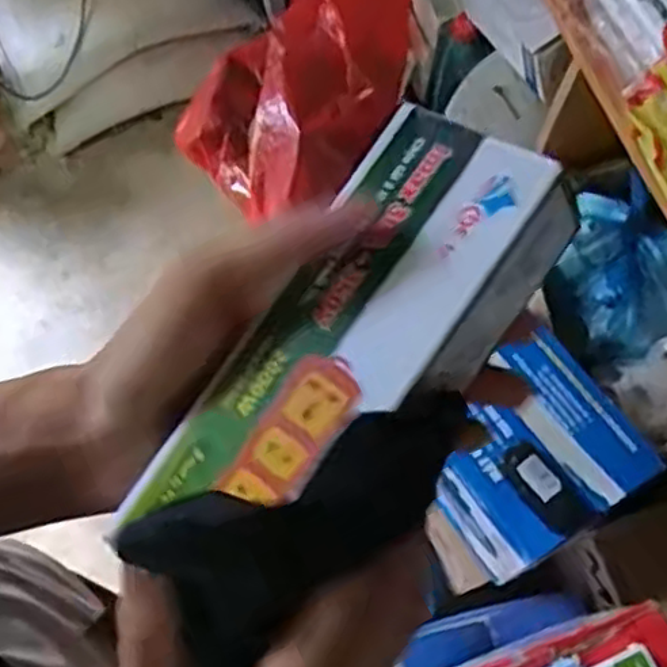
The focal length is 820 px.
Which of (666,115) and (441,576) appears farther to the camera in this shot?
(441,576)

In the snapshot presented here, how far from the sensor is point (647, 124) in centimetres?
88.4

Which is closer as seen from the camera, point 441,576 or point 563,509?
point 563,509

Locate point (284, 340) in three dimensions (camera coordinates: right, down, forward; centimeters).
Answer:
(-1.7, 0.3, 27.3)

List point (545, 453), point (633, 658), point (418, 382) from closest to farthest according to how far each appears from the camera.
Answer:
point (418, 382) < point (633, 658) < point (545, 453)

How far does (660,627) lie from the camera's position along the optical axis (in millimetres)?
843

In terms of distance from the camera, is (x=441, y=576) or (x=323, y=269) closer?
(x=323, y=269)

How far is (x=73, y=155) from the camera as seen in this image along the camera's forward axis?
1.693 m

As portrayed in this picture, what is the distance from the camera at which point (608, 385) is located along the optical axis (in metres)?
1.145

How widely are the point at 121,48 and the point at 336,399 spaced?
1579 millimetres

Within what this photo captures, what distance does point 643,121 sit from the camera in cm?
88.8

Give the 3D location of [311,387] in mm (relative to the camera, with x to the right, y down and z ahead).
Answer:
(-7, 17, 261)

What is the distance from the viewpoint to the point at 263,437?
10.25 inches

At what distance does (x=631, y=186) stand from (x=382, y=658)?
3.560 ft

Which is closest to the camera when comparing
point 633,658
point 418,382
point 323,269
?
point 418,382

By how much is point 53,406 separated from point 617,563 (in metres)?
0.932

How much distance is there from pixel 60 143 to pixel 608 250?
1098 millimetres

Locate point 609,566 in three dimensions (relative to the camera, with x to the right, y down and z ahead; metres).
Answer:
(0.351, 0.298, 1.057)

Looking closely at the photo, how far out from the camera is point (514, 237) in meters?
0.256

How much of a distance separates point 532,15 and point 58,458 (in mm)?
1098

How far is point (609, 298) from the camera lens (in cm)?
114.0

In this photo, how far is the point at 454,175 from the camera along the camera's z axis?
0.272 m

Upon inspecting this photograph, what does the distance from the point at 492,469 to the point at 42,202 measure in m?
1.168
